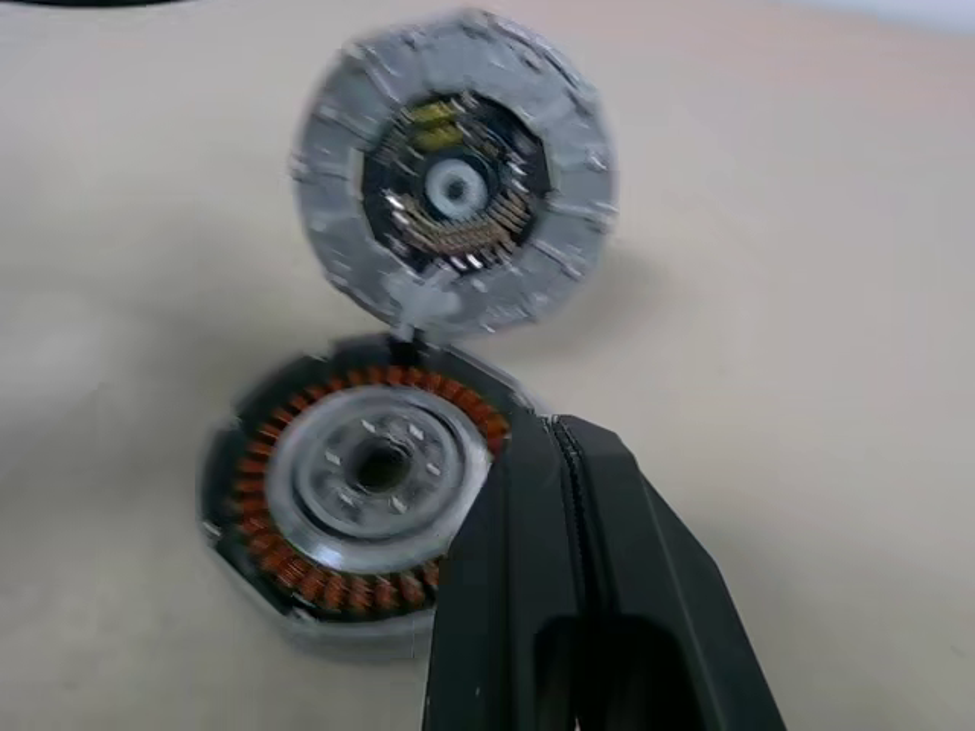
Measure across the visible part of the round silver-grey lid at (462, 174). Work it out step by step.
True size ≈ 9.0 cm
Edges: (303, 217), (605, 136)
Size in pixels = √((605 - 303)² + (217 - 136)²) = 313 px
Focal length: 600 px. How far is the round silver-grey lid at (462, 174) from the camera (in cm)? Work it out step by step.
Depth = focal length · true size / size in pixels = 600 · 9.0 / 313 = 17.3 cm
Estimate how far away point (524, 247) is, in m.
0.179
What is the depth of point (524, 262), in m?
0.180
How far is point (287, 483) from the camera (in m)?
0.160
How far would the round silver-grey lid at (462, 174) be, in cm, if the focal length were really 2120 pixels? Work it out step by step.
Depth = focal length · true size / size in pixels = 2120 · 9.0 / 313 = 61.0 cm
